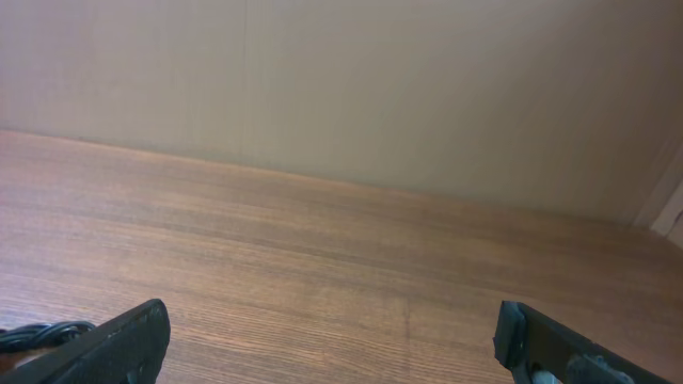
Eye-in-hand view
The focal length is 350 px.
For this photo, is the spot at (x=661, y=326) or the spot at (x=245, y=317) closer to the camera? spot at (x=245, y=317)
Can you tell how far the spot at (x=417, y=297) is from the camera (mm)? 378
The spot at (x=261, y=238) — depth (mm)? 441
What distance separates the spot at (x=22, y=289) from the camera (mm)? 318
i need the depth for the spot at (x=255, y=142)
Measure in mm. 627
